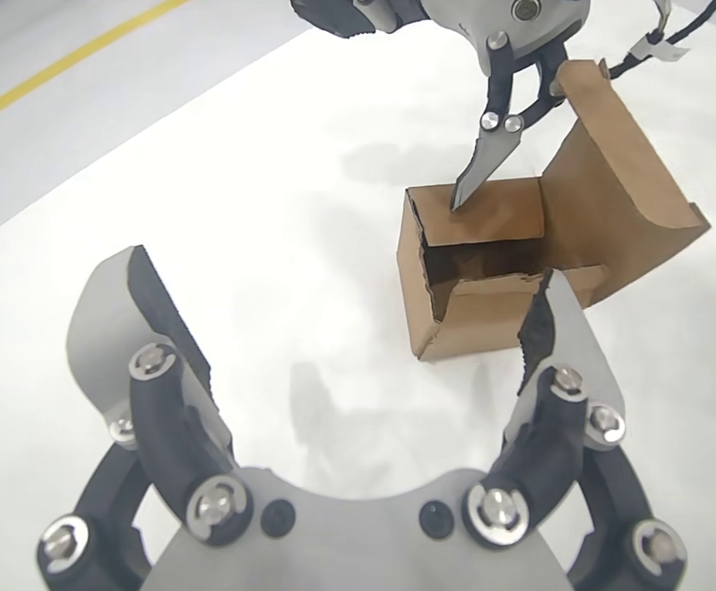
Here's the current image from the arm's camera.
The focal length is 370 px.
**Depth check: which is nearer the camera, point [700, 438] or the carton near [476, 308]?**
That would be the carton near [476, 308].

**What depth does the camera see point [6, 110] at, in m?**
Close to 1.300 metres.

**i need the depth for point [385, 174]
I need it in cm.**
Maybe 30.3 centimetres.

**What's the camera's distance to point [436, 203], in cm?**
It's about 20.3 centimetres away.

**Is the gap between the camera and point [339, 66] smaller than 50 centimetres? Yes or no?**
Yes

